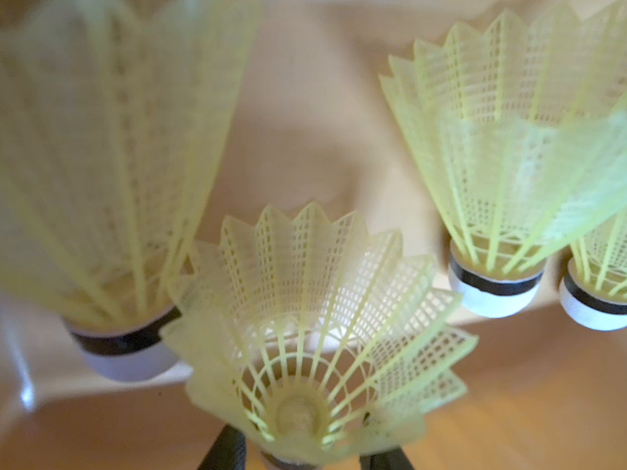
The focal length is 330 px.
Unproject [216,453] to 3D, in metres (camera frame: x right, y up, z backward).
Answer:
(-0.023, -0.049, -0.076)

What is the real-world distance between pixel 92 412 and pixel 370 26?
0.131 metres

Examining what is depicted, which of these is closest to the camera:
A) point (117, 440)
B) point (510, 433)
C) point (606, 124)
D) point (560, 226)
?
point (606, 124)

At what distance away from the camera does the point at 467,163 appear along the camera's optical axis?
7.2 centimetres

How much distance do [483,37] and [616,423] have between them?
144mm

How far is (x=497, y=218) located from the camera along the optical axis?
79mm

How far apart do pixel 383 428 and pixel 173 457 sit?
0.079 m

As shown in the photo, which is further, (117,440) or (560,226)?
(117,440)

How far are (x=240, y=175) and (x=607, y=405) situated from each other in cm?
16.7

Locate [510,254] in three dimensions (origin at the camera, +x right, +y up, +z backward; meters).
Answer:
(0.052, -0.005, -0.090)

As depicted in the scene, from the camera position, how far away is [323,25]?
85 millimetres

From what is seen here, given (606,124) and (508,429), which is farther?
(508,429)

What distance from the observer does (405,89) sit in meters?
0.095

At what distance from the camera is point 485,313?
0.109 metres

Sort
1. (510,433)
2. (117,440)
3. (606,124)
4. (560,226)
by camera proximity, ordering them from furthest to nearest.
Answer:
1. (510,433)
2. (117,440)
3. (560,226)
4. (606,124)

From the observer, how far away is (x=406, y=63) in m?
0.094

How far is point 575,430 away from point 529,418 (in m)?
0.016

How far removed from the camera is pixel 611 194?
0.069 meters

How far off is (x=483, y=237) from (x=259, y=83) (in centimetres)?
6.8

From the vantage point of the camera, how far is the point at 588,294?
5.05 inches

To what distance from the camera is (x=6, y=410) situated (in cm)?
8.6

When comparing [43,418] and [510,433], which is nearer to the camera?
[43,418]

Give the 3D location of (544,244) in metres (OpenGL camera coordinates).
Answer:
(0.058, -0.003, -0.085)
